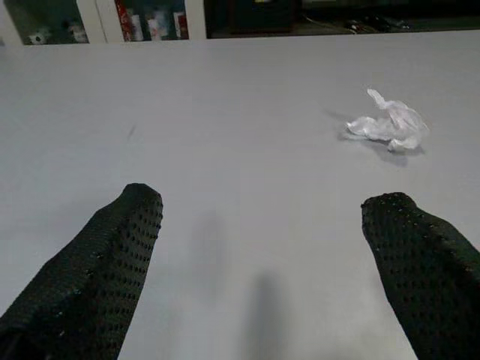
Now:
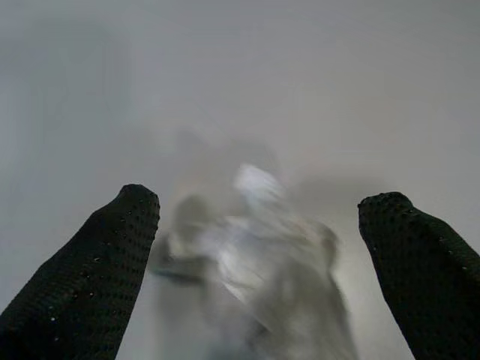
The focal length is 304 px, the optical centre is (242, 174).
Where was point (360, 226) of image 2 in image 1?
on the gripper
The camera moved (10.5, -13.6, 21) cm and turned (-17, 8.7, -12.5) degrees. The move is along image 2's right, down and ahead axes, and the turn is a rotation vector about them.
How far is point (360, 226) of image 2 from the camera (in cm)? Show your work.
Match in image 1: it moves with the camera, so can't triangulate
Depth by eye ≈ 10.2 cm
